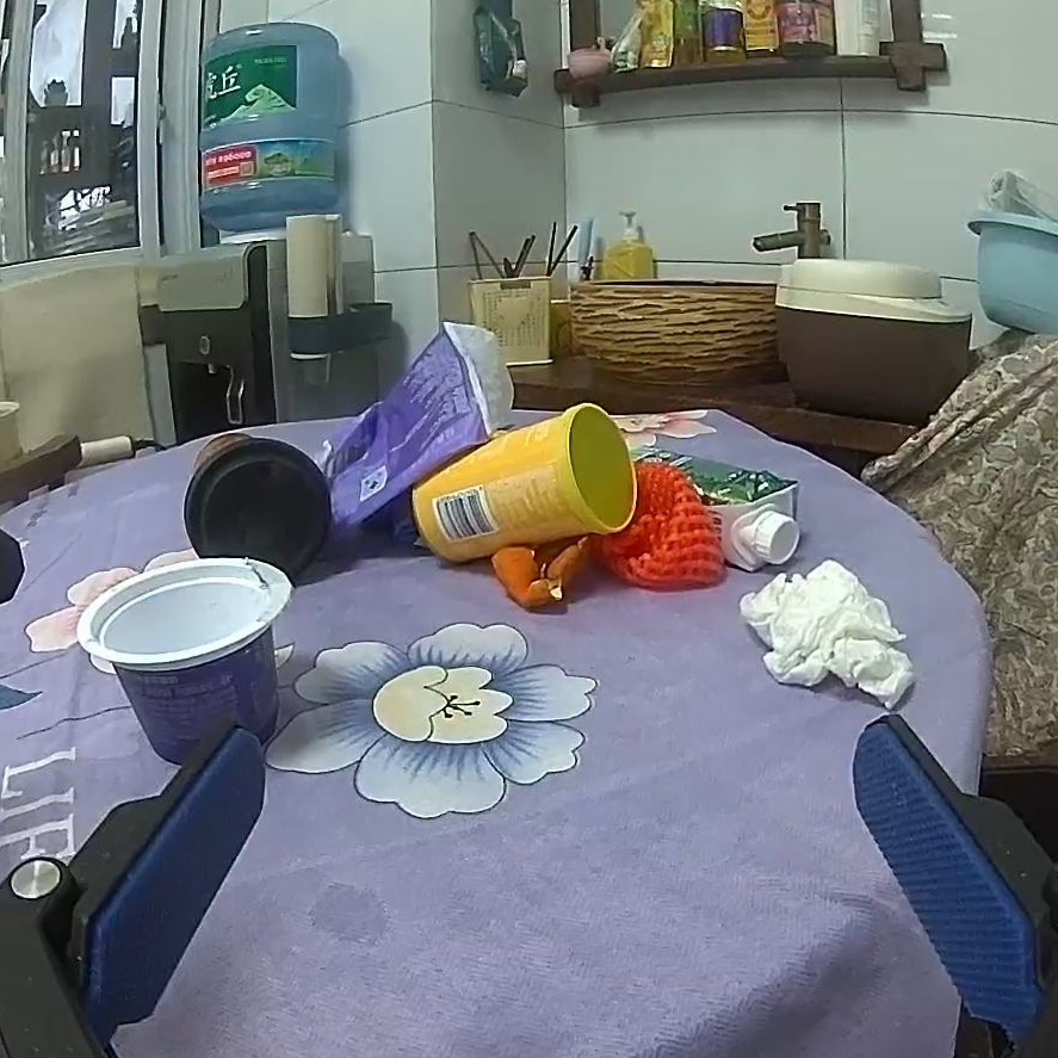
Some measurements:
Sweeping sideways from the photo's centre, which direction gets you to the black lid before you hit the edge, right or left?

left

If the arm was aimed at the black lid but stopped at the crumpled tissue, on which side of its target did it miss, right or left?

right

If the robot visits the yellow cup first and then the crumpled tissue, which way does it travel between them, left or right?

right

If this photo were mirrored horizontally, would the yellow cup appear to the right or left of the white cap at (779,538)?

right

